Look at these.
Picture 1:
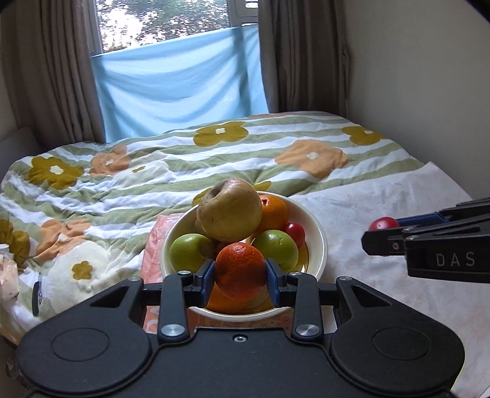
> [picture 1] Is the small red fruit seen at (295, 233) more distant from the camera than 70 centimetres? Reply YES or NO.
NO
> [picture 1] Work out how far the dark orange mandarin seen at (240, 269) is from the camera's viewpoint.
about 13.2 centimetres
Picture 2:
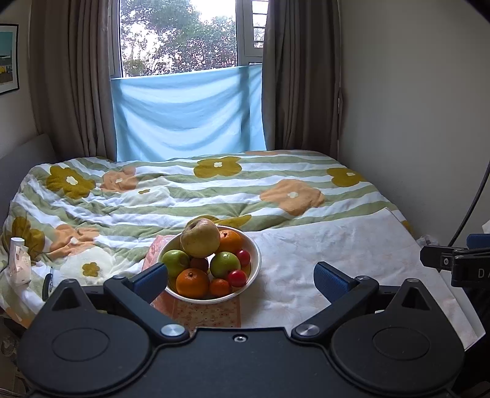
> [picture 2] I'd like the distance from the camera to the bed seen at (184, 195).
about 104.6 centimetres
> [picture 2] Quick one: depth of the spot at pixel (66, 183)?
about 96.4 centimetres
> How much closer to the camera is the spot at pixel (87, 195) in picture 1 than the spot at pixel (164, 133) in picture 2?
74.2 centimetres
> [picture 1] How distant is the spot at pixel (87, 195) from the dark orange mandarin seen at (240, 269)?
about 94.7 centimetres
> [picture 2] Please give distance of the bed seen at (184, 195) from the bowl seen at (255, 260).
about 70.9 centimetres
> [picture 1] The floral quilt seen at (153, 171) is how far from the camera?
about 87.6 centimetres
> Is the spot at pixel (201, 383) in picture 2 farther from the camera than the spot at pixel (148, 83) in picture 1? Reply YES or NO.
NO
